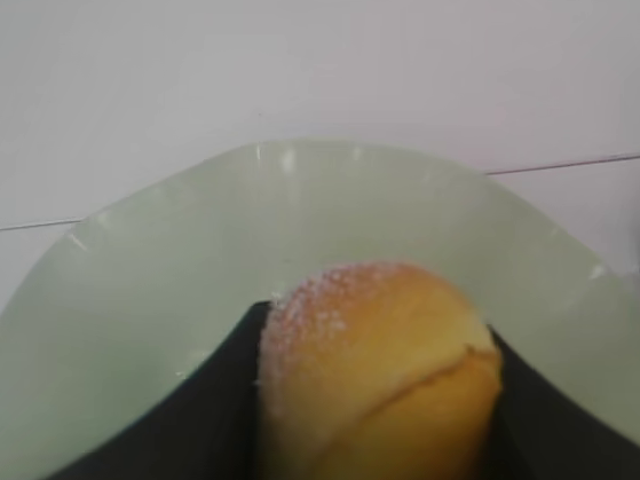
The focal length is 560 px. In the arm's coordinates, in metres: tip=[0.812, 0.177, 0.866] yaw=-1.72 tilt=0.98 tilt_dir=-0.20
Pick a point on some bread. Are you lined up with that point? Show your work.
Bread: pixel (333, 423)
Where the gripper would land, going straight down: (332, 447)
Error right in the image ≈ -0.008 m
Error up in the image ≈ -0.023 m, ignoring height (the point only appears above the landing spot because of the viewpoint)
Image right, in the arm's axes = (cos(yaw), sin(yaw)) = (cos(-1.72), sin(-1.72)) = (-0.149, -0.989)
Image up, in the arm's axes = (-sin(yaw), cos(yaw)) = (0.989, -0.149)
Move = error right × image right + error up × image up = -0.008 × (-0.149, -0.989) + (-0.023) × (0.989, -0.149) = (-0.022, 0.011) m
Target = tip + move = (0.812, 0.177) + (-0.022, 0.011) = (0.790, 0.188) m
Length of the move = √((-0.022)² + 0.011²) = 0.025 m
Lined up (within 0.02 m)? 0.025 ≥ 0.02, so no
